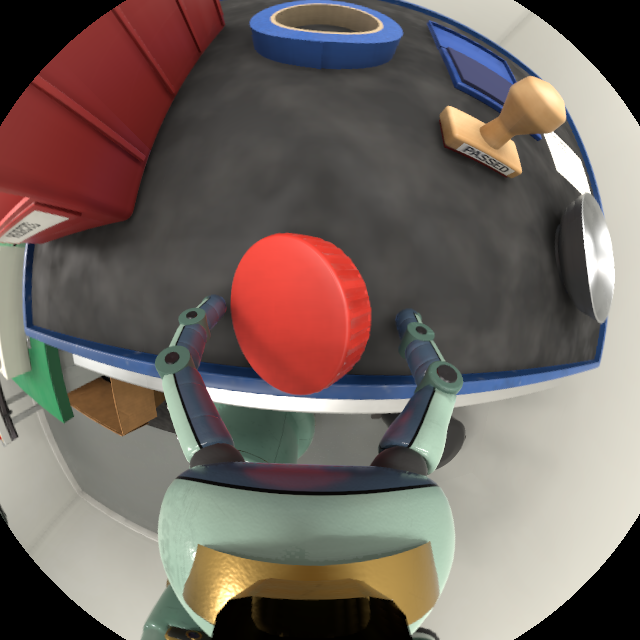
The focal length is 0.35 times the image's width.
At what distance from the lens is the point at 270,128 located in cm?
8.9

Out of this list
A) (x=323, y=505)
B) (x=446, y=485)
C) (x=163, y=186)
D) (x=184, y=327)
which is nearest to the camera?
(x=323, y=505)

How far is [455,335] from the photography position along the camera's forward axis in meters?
0.110

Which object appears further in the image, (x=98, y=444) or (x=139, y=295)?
(x=98, y=444)

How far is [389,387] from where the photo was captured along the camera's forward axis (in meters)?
0.101

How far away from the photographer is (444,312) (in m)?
0.108

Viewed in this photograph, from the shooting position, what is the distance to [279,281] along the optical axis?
0.229ft

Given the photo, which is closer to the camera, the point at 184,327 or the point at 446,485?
the point at 184,327

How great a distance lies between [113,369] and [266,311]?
0.173 metres

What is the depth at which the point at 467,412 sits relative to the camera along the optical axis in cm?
79.0

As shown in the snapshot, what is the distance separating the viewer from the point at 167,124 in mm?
82

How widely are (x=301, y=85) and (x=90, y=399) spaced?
1.341 meters

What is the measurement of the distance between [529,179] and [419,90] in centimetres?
11.1

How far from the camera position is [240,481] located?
0.026 m

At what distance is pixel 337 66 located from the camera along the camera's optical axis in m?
0.080

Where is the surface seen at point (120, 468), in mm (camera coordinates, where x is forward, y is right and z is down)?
(987, -1565, 1165)

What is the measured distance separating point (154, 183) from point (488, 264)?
202 mm

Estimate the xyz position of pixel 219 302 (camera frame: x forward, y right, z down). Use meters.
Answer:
(0.084, -0.040, -0.007)

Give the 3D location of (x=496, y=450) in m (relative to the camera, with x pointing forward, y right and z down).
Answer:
(0.560, 0.662, 0.489)

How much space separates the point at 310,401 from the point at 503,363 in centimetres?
13.6

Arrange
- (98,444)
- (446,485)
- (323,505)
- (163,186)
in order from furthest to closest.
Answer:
(98,444), (446,485), (163,186), (323,505)

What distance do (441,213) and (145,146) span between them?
0.177 meters

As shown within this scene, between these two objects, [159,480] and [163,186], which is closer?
[163,186]
